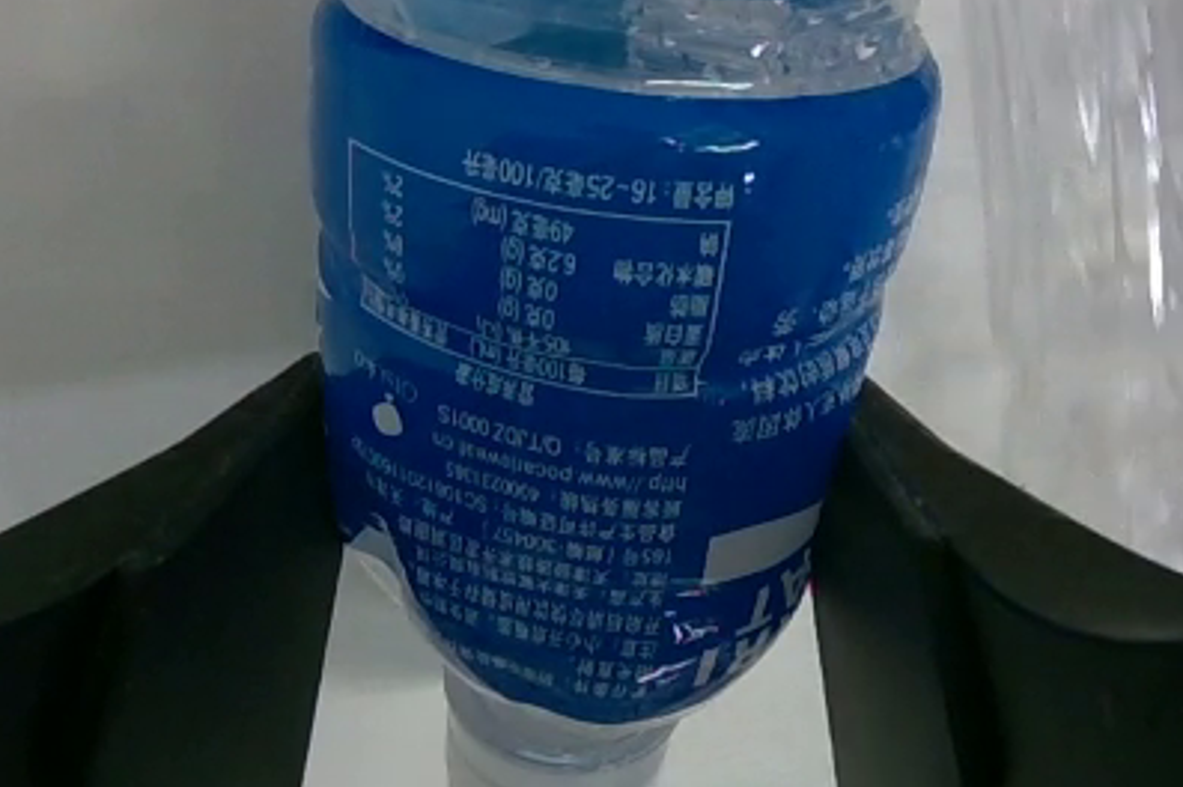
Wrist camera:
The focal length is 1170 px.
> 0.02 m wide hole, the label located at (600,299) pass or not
No
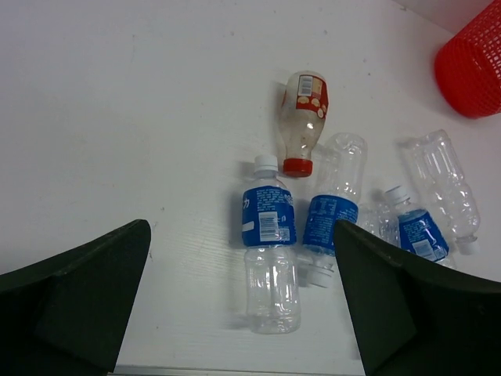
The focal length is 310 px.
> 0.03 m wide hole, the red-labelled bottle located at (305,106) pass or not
No
